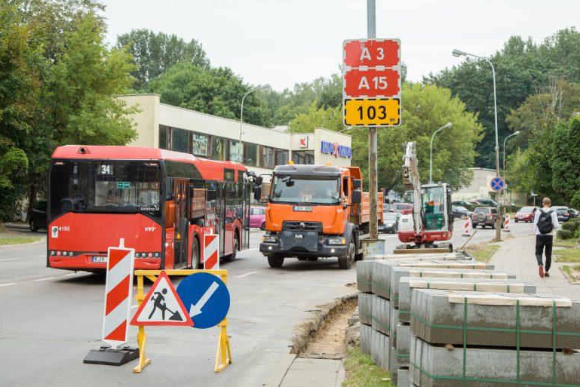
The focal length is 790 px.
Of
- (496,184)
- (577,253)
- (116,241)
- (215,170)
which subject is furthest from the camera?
(496,184)

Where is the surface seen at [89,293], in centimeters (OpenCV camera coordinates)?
(-386, 192, 1518)

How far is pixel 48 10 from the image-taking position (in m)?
58.4

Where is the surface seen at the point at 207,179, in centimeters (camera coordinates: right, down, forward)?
(-213, -35, 2044)

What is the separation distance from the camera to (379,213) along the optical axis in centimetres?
3112

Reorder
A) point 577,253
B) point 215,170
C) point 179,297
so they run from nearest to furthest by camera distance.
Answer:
point 179,297, point 215,170, point 577,253

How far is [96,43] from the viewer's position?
1804 inches

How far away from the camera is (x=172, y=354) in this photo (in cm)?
946

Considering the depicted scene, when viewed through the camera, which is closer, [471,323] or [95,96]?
[471,323]

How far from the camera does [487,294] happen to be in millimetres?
5496

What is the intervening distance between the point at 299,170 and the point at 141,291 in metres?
14.1

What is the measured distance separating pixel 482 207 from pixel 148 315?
189 ft

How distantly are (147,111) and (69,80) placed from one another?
28.3 ft

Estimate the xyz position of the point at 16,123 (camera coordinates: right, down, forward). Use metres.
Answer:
(-12.79, -3.27, 37.07)

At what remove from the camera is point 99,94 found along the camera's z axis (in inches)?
1778

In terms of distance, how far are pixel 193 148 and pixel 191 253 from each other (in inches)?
1557

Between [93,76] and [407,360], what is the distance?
41.8 meters

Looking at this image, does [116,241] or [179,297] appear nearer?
[179,297]

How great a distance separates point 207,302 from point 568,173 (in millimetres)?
33395

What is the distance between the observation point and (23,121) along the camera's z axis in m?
38.6

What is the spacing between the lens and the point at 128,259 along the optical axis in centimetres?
853

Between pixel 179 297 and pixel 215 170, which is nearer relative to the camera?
pixel 179 297

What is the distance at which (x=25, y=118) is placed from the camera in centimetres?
3975
